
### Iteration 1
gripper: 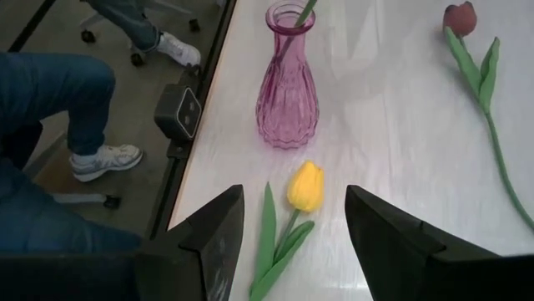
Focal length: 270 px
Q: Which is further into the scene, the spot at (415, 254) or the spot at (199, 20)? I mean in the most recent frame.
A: It would be the spot at (199, 20).

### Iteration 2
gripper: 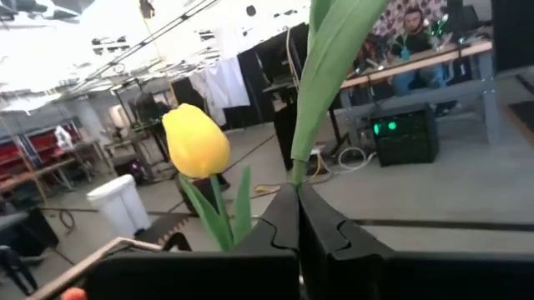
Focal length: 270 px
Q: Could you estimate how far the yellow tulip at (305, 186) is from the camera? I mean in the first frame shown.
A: Roughly 10.2 inches.
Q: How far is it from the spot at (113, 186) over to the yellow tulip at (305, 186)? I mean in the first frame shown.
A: Approximately 51.9 inches.

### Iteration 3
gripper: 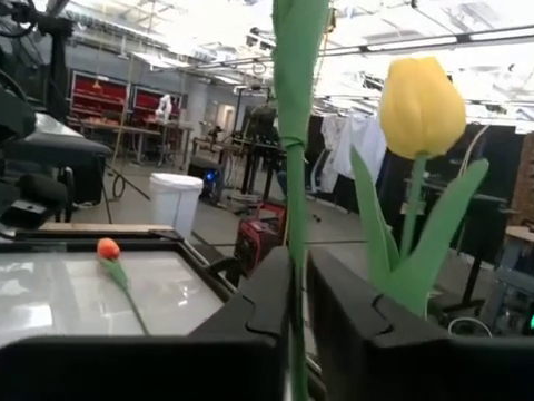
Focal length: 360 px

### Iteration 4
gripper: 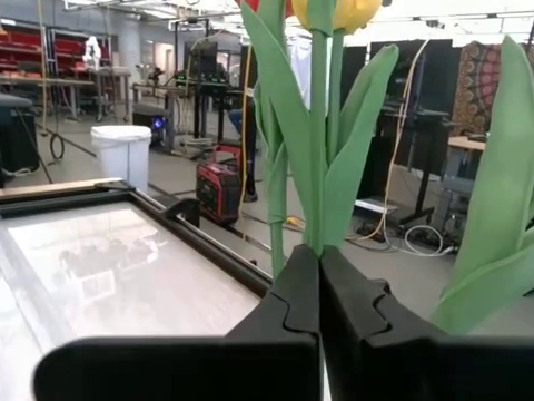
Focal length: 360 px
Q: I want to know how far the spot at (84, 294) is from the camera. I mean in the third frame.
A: About 20.3 inches from the camera.
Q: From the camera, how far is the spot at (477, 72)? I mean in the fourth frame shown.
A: About 141.9 inches from the camera.
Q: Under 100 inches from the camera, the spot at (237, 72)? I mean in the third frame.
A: no
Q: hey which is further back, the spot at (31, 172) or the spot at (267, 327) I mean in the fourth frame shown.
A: The spot at (31, 172) lies farther out.
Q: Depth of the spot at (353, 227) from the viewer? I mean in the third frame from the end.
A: I'd say 2.8 inches.
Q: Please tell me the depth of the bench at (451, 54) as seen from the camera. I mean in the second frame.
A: 110.7 inches.
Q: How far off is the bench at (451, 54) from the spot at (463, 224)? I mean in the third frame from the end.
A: 74.9 inches or so.
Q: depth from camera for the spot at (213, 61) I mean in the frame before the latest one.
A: Close to 220.2 inches.
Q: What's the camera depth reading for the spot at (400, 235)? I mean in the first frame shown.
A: Somewhere near 2.7 inches.
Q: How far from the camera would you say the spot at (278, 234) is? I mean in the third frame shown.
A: Maybe 135.0 inches.
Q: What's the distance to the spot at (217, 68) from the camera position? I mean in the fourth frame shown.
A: 196.1 inches.
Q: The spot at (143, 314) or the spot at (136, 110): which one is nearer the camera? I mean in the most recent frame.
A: The spot at (143, 314) is nearer the lens.
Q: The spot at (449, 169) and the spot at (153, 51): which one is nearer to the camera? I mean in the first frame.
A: Pretty sure it's the spot at (449, 169).
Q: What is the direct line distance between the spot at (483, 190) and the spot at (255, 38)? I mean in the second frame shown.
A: Looks like 164.7 inches.
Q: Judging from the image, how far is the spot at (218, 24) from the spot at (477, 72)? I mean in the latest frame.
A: ~136.0 inches
